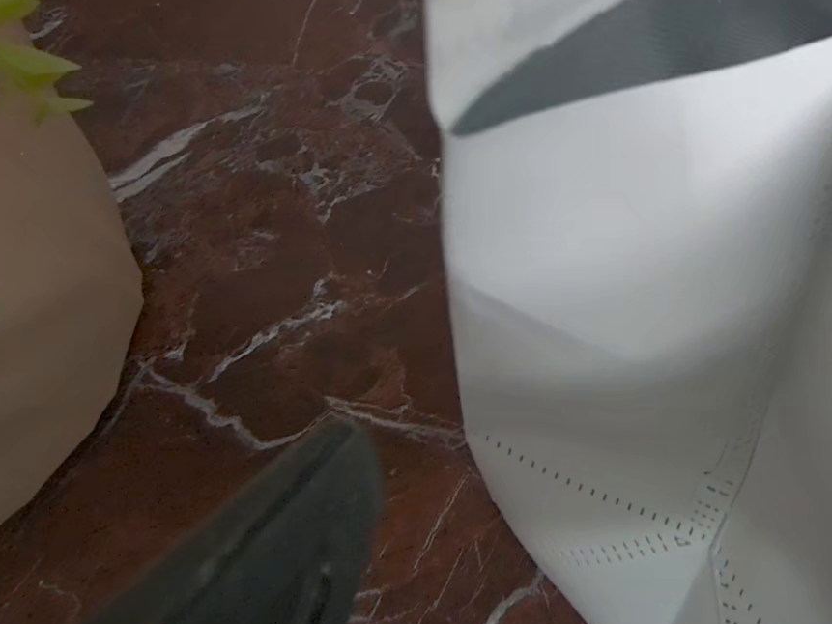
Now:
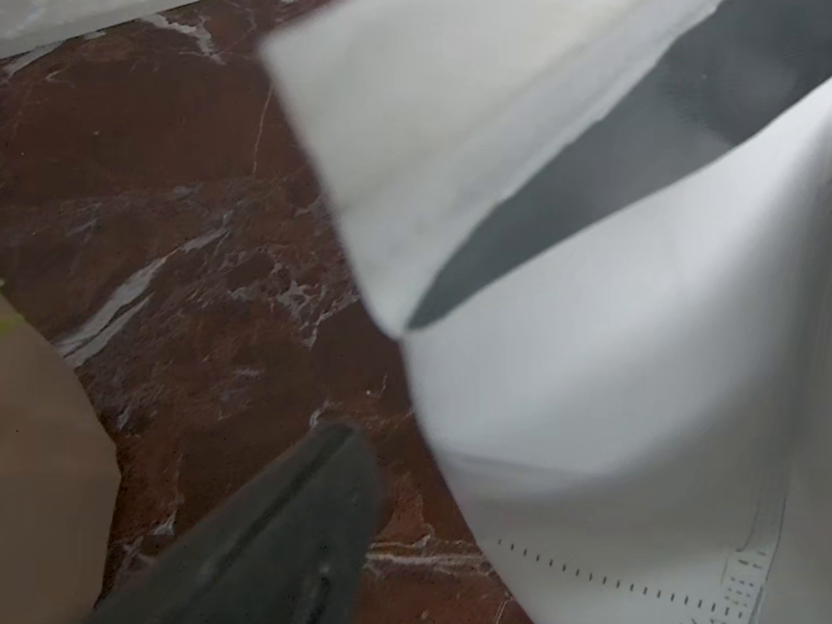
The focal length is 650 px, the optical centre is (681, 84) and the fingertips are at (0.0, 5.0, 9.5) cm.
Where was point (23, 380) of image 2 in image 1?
[78, 184]
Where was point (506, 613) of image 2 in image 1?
[467, 486]
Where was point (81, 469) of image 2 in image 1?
[113, 285]
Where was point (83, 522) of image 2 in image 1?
[107, 333]
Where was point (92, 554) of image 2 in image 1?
[111, 363]
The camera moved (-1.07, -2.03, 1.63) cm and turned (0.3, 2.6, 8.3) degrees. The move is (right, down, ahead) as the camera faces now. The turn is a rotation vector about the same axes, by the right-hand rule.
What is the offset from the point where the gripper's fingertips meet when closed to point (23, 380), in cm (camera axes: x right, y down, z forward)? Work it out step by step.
Match in image 1: (78, 184)
Lens distortion: small, but non-square pixels can throw off triangulation
Depth ≈ 19.0 cm
Right of the camera ≈ -19.3 cm
Down from the camera ≈ 8.1 cm
Offset = (right, down, depth) - fingertips = (-19.3, 8.1, 19.0) - (0.0, 5.0, 9.5) = (-19.3, 3.1, 9.5) cm
Between the fingers? no
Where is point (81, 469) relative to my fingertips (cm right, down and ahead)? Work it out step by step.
Match in image 1: (113, 285)
Lens distortion: small, but non-square pixels can throw off triangulation
Depth ≈ 22.1 cm
Right of the camera ≈ -20.5 cm
Down from the camera ≈ 12.3 cm
Offset = (right, down, depth) - fingertips = (-20.5, 12.3, 22.1) - (0.0, 5.0, 9.5) = (-20.5, 7.3, 12.6) cm
Between the fingers? no
